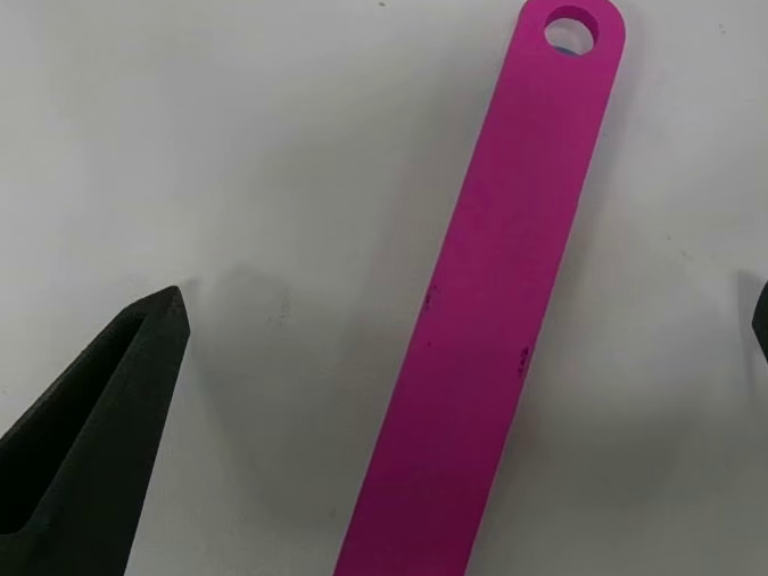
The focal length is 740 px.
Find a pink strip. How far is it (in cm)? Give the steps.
Position in the image: (487, 295)
Opposite edges: (409, 341), (523, 376)
Span in the image = √((523 - 409)² + (376 - 341)²) = 119 px
Actual span ≈ 1.9 cm
Depth = focal length × actual span / span in the image = 740 × 1.9 / 119 = 11.8 cm
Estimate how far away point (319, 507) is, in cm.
13.1
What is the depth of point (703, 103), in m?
0.145
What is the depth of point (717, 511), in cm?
13.1
